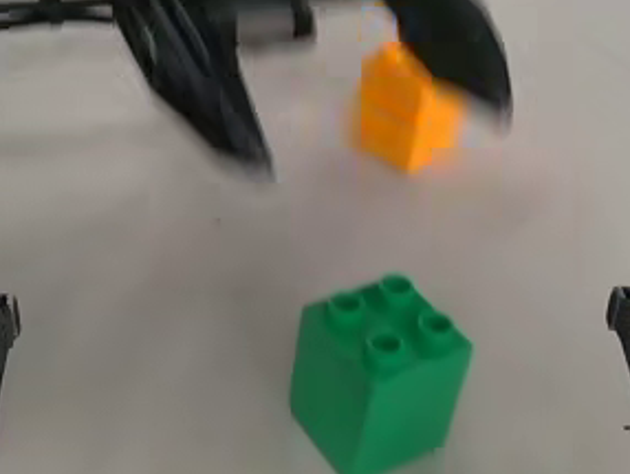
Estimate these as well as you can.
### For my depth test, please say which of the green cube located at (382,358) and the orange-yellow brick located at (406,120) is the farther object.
the orange-yellow brick

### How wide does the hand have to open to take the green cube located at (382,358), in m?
0.049 m

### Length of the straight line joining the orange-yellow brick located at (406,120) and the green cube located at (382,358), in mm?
147 mm

